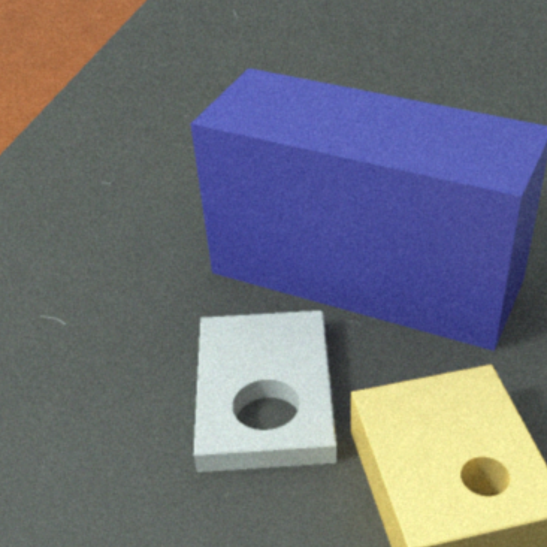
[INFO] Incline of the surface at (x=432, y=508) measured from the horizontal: 0 degrees
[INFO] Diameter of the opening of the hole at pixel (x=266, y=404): 0.023 metres
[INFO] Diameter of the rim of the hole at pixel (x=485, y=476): 0.015 metres
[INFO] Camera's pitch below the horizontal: 40 degrees
